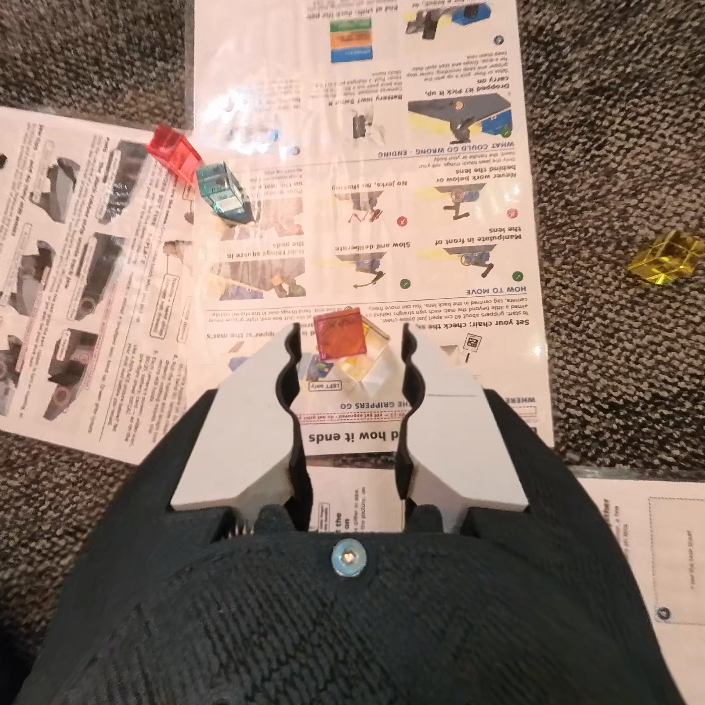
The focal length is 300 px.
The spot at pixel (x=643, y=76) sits 0.240m from the camera.
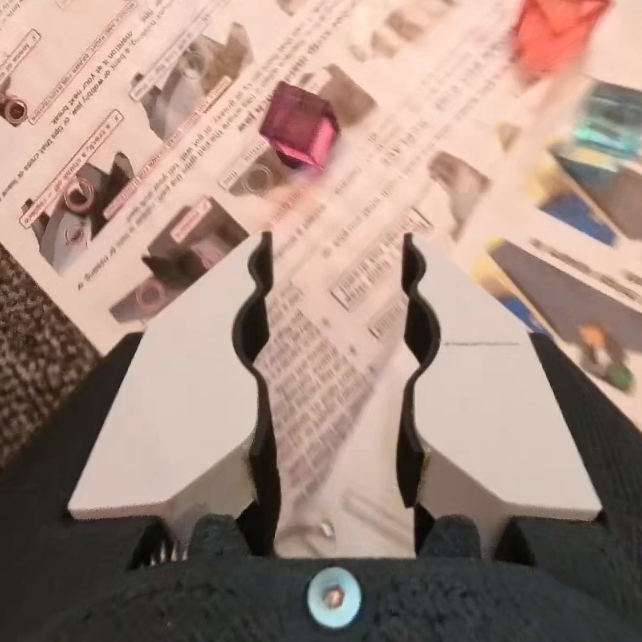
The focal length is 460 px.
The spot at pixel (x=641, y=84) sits 0.184m from the camera.
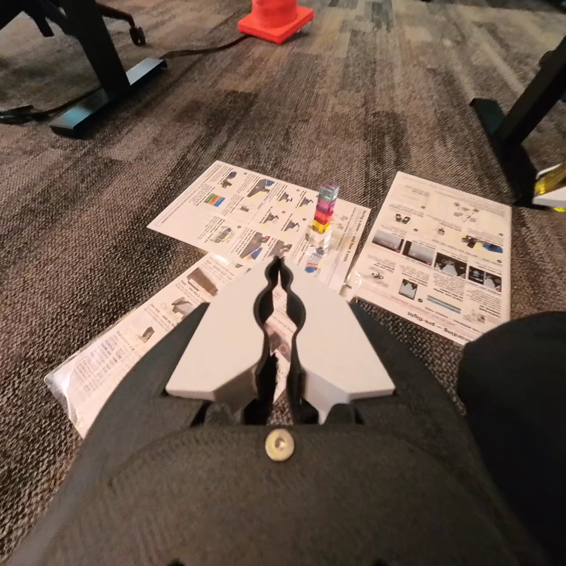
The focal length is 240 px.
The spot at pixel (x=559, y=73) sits 0.558m from the camera.
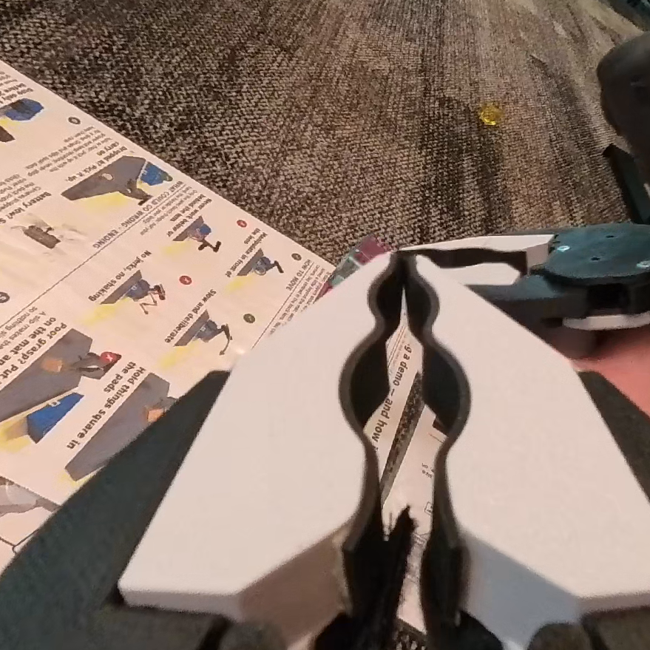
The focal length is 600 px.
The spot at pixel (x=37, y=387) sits 0.354m from the camera.
